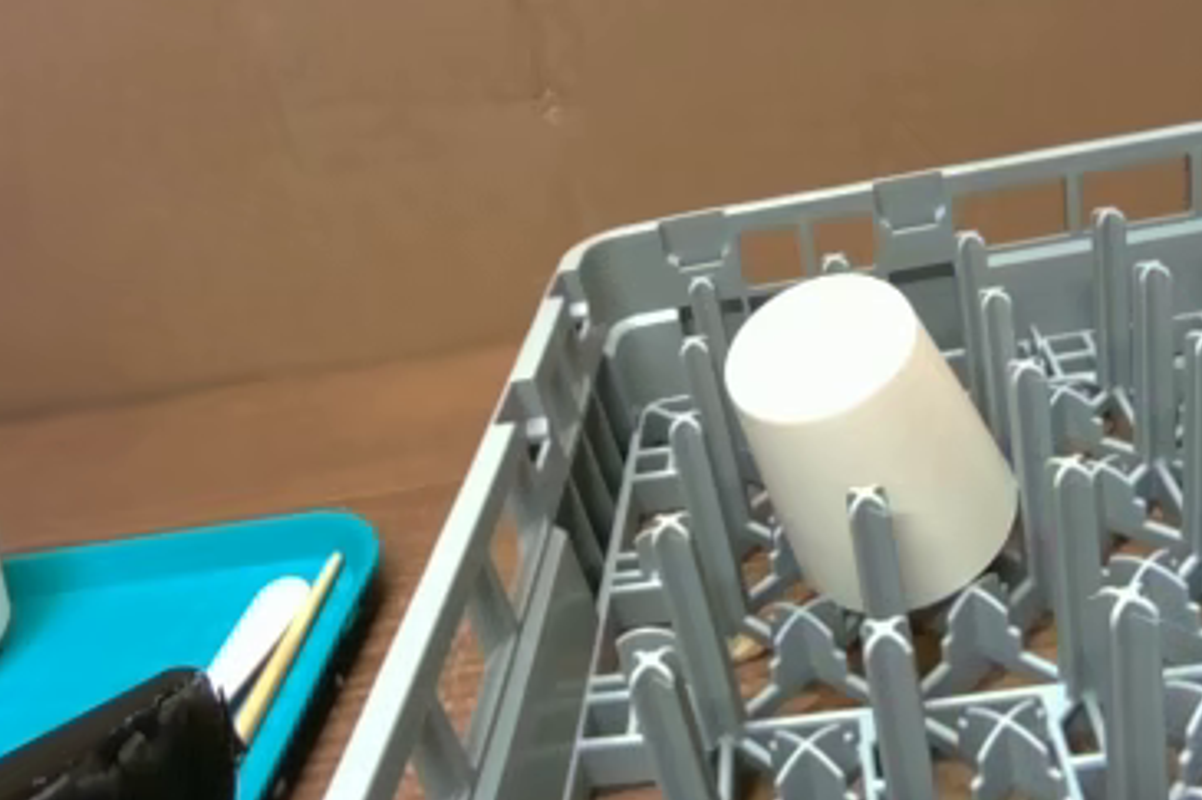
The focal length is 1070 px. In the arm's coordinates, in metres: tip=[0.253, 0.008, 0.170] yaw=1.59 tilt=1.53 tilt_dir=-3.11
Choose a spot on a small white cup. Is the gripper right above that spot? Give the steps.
Small white cup: pixel (854, 409)
Going straight down, the gripper lands: below the picture
Gap right in the picture: about 0.016 m
Gap up in the picture: about 0.178 m
Picture right, in the arm's axes = (cos(yaw), sin(yaw)) = (cos(1.59), sin(1.59)) = (-0.019, 1.000)
Picture up, in the arm's axes = (-sin(yaw), cos(yaw)) = (-1.000, -0.019)
Move = gap right * picture right + gap up * picture up = 0.016 * (-0.019, 1.000) + 0.178 * (-1.000, -0.019) = (-0.178, 0.013) m
Goal = tip + move = (0.253, 0.008) + (-0.178, 0.013) = (0.075, 0.021) m
Distance to move = sqrt((-0.178)^2 + 0.013^2) = 0.178 m
Lined up (within 0.02 m)? 0.178 >= 0.02, so no
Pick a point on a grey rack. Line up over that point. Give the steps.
Grey rack: pixel (1190, 390)
Going straight down, the gripper lands: below the picture
Gap right in the picture: about 0.118 m
Gap up in the picture: about 0.215 m
Picture right, in the arm's axes = (cos(yaw), sin(yaw)) = (cos(1.59), sin(1.59)) = (-0.019, 1.000)
Picture up, in the arm's axes = (-sin(yaw), cos(yaw)) = (-1.000, -0.019)
Move = gap right * picture right + gap up * picture up = 0.118 * (-0.019, 1.000) + 0.215 * (-1.000, -0.019) = (-0.217, 0.114) m
Goal = tip + move = (0.253, 0.008) + (-0.217, 0.114) = (0.036, 0.122) m
Distance to move = sqrt((-0.217)^2 + 0.114^2) = 0.245 m
Lined up already (within 0.02 m)? 0.245 >= 0.02, so no
